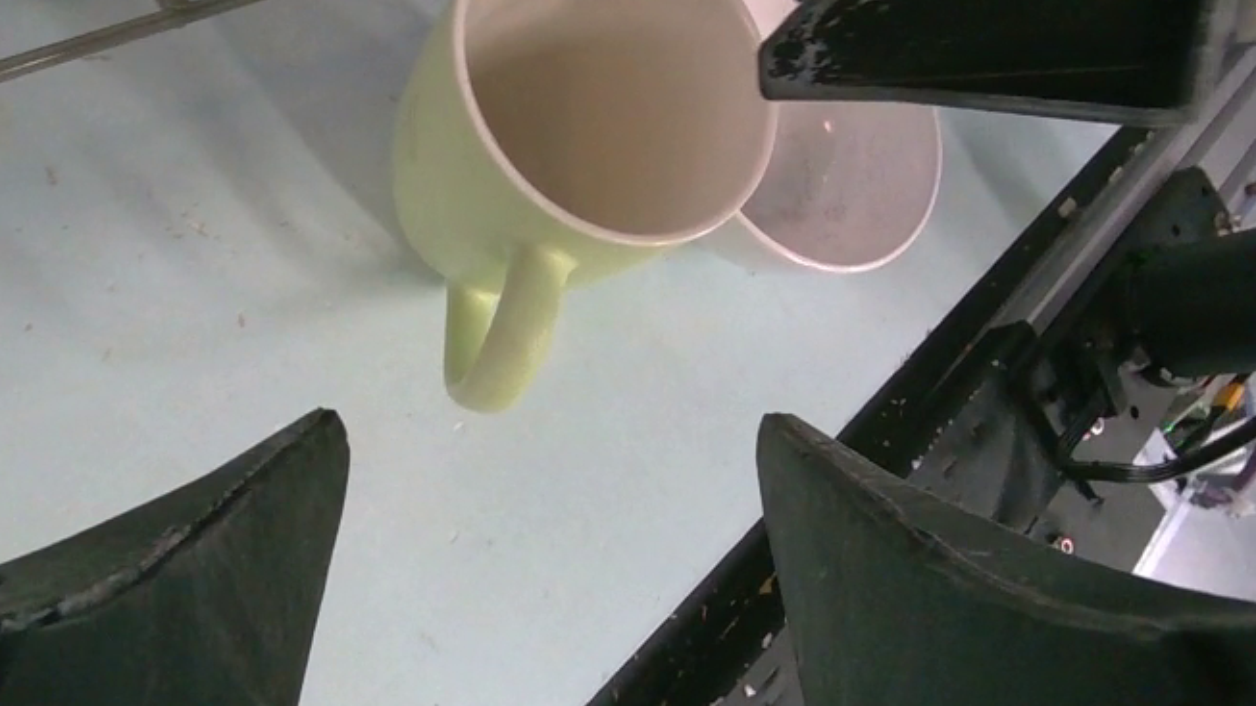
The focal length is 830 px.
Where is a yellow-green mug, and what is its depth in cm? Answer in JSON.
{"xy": [583, 139], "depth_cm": 24.1}
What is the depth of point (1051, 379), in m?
0.364
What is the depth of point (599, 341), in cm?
28.5
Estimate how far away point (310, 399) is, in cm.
24.3
